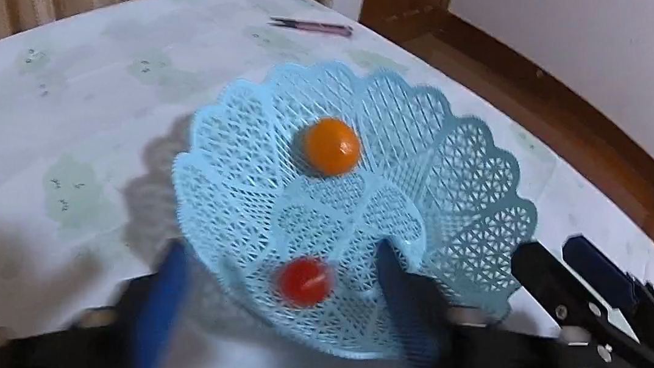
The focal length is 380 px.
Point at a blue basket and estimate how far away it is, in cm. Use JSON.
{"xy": [469, 184], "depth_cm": 23.8}
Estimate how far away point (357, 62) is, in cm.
39.3
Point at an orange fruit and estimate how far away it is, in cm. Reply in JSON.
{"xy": [331, 144], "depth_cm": 24.8}
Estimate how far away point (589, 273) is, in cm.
14.4
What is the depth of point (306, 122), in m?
0.276
